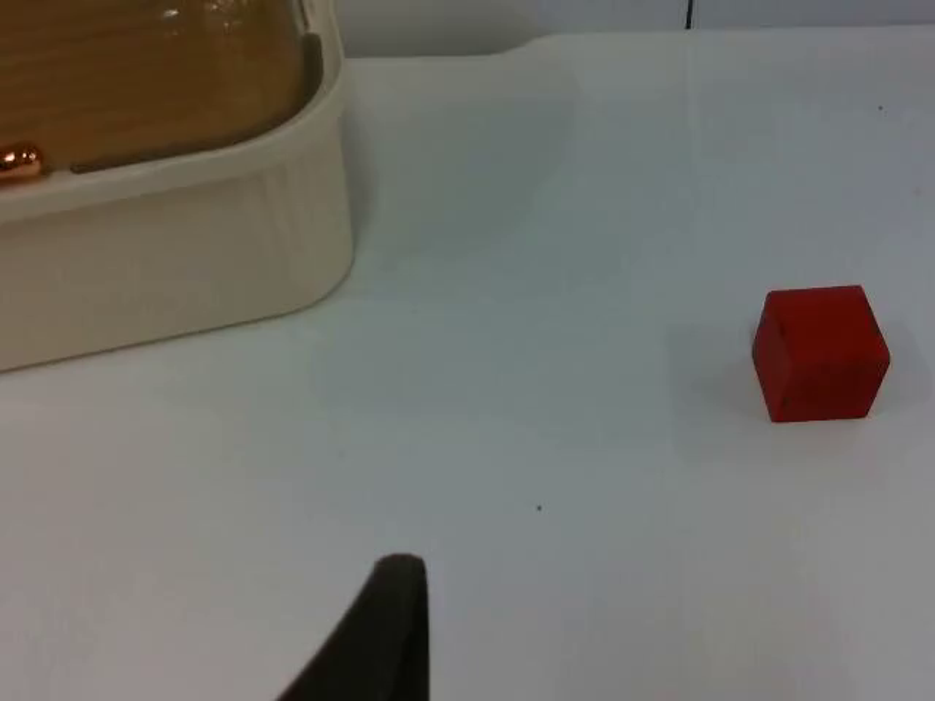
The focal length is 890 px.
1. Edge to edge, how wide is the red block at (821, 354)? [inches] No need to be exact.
3 in.
